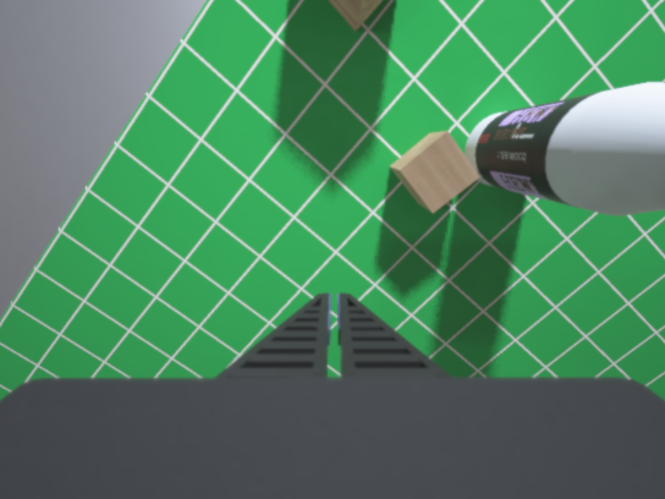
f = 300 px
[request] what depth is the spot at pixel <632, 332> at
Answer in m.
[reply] Roughly 0.231 m.
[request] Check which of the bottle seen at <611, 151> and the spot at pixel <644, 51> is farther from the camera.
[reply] The spot at pixel <644, 51> is deeper.
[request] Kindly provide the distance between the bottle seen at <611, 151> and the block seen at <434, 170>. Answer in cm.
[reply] They're about 7.8 cm apart.
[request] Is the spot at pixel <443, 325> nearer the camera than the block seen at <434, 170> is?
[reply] Nope
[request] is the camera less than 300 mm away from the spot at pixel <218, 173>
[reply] Yep
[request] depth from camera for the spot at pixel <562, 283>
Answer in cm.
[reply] Its depth is about 21.8 cm.
